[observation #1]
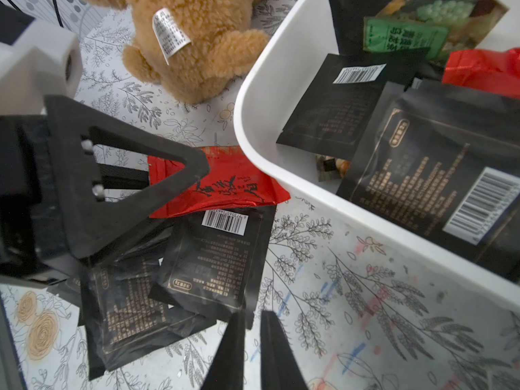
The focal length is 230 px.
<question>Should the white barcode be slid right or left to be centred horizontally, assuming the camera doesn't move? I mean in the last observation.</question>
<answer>left</answer>
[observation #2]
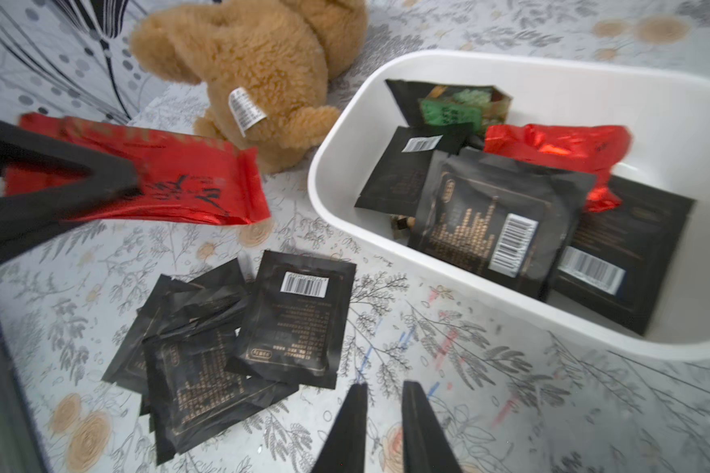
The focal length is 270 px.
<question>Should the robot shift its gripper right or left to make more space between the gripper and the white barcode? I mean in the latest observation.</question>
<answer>left</answer>
